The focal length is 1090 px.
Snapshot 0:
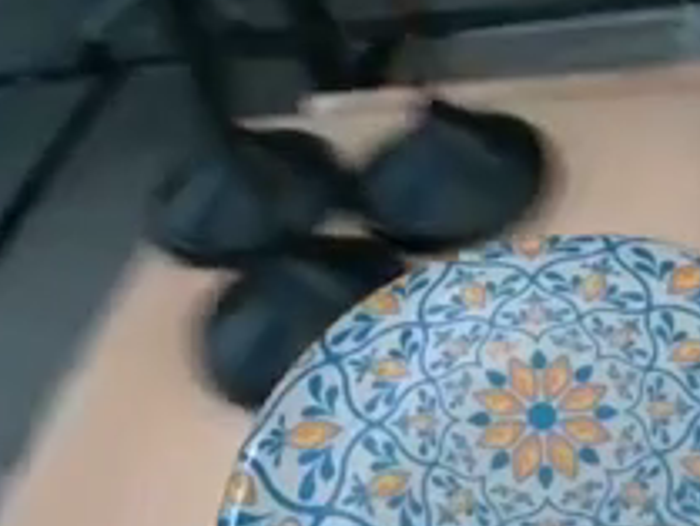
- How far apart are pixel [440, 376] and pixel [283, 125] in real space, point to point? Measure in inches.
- ~12.8 inches
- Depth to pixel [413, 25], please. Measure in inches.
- ~105.2 inches
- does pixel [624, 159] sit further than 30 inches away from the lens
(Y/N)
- N
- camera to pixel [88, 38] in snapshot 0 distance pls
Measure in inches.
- ~121.9 inches
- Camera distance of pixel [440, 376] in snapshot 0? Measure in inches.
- ~3.6 inches
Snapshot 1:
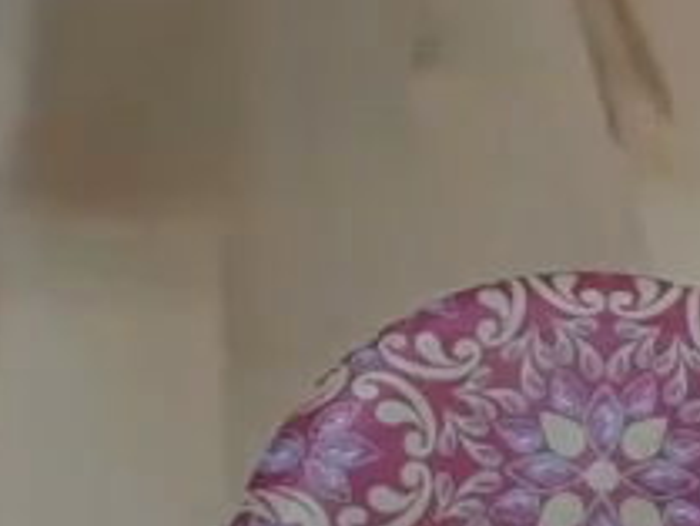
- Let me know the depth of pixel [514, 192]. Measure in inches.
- ~10.2 inches
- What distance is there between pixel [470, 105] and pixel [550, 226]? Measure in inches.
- ~1.7 inches
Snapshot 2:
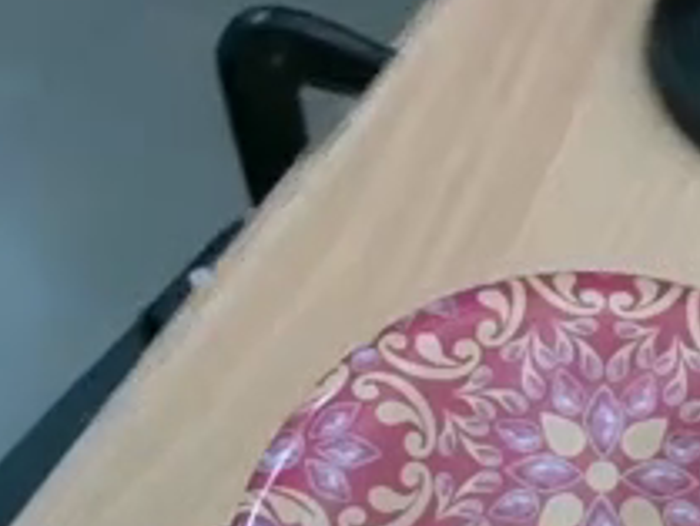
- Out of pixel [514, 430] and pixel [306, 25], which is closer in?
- pixel [514, 430]
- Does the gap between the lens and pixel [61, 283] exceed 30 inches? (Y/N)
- Y
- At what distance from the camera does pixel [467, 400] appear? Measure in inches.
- ~3.5 inches
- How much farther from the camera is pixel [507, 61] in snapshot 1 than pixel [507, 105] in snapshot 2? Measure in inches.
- 3.4 inches
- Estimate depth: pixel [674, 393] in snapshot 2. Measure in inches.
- ~3.4 inches
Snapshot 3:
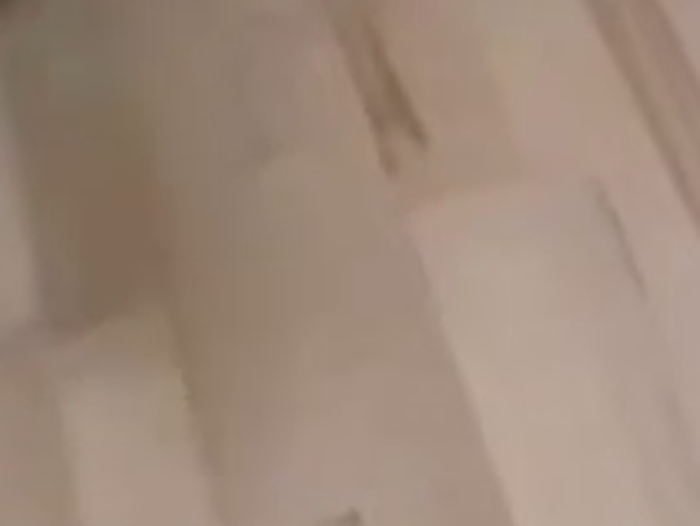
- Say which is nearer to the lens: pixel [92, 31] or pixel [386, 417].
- pixel [386, 417]
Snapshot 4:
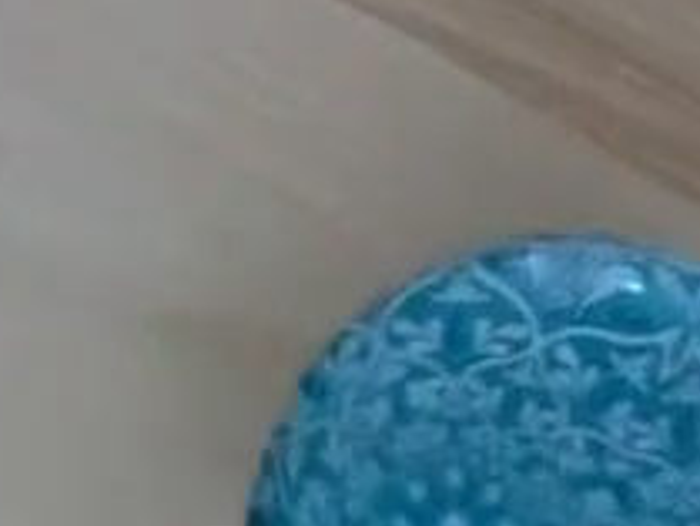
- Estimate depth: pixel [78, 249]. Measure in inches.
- ~5.9 inches
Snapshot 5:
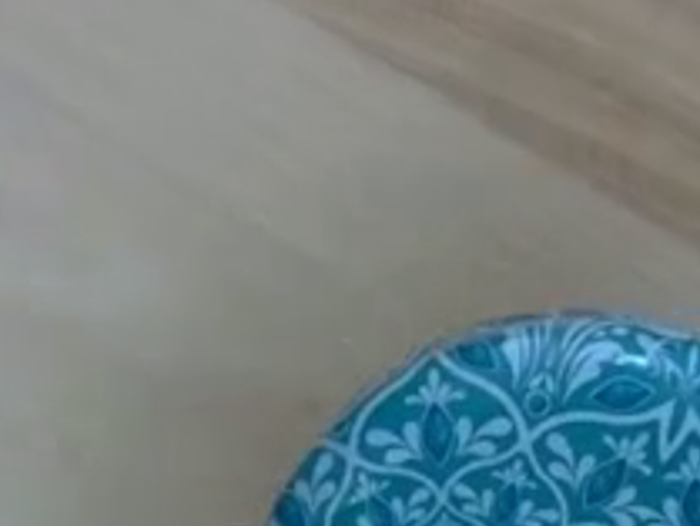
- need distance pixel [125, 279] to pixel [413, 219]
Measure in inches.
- ~1.4 inches
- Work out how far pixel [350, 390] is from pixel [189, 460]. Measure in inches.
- ~0.9 inches
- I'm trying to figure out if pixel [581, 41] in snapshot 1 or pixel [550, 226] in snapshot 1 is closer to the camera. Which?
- pixel [550, 226] in snapshot 1
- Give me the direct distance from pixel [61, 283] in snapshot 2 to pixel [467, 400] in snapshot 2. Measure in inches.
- ~56.5 inches
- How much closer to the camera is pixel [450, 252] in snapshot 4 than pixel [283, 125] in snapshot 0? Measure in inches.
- 10.6 inches
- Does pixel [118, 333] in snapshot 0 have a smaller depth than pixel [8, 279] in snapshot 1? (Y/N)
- N
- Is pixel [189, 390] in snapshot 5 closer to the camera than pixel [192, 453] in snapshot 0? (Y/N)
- Y
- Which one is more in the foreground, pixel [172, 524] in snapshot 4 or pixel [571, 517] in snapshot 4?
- pixel [571, 517] in snapshot 4
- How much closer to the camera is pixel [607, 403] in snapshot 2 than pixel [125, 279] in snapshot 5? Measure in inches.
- 2.0 inches
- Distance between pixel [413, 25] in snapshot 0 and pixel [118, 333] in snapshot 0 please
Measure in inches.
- ~95.1 inches
